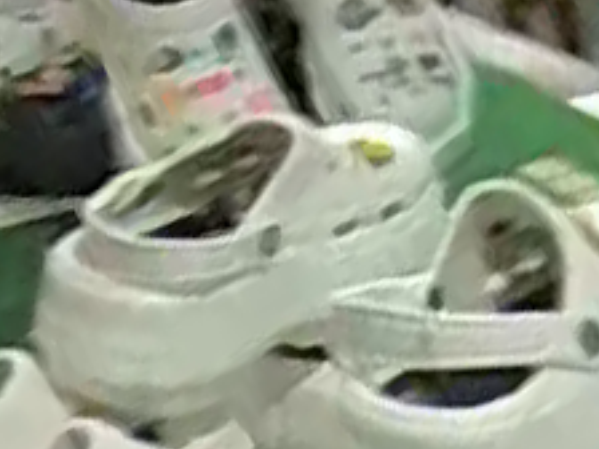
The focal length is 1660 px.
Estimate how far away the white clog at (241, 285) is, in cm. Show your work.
Edge pixels: (50, 378), (415, 135)
True size ~ 21.8 cm
Size in the image = sqrt((415 - 50)**2 + (378 - 135)**2) = 438 px
Distance from the camera = focal length * true size / size in the image = 1660 * 21.8 / 438 = 82.6 cm
